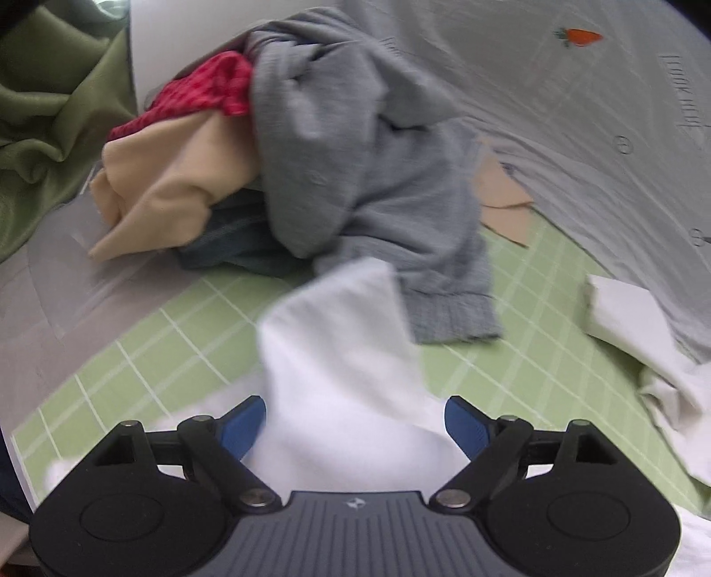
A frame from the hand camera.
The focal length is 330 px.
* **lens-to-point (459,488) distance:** 63 mm
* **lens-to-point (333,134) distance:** 168 mm
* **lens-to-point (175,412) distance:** 193 mm
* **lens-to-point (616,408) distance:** 254 mm
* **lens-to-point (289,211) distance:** 208 mm
